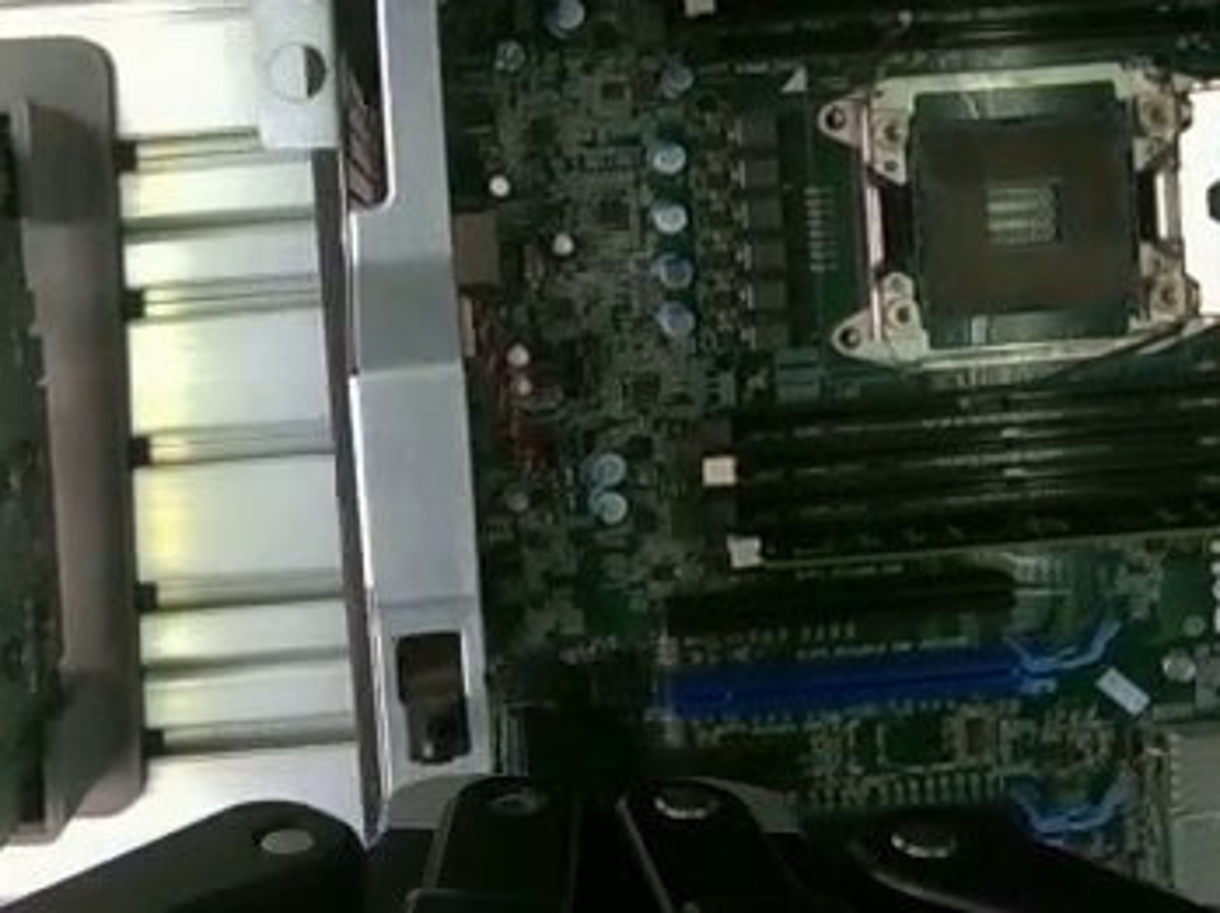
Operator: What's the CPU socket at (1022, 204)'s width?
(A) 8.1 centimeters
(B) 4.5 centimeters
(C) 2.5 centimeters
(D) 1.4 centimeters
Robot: A
